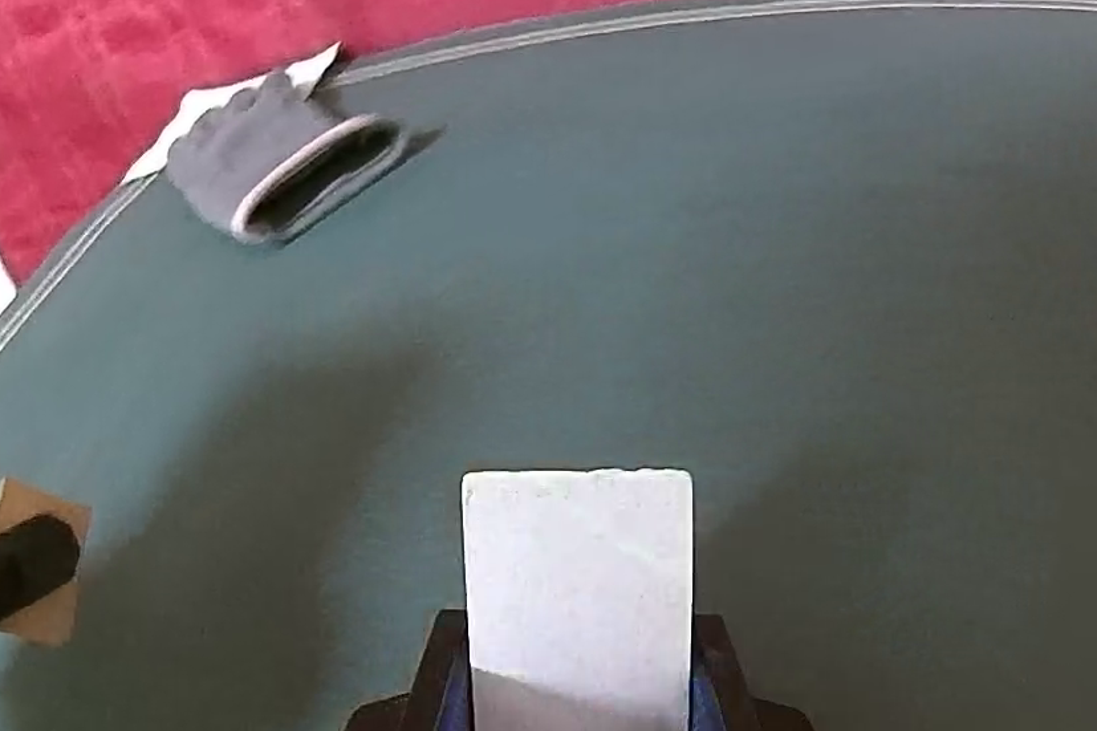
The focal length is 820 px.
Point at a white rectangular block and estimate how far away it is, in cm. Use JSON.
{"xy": [575, 563], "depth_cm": 10.4}
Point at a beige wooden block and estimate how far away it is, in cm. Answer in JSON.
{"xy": [15, 503], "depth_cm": 17.0}
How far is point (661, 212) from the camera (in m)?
0.267
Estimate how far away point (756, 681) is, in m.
0.150
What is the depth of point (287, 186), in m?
0.333
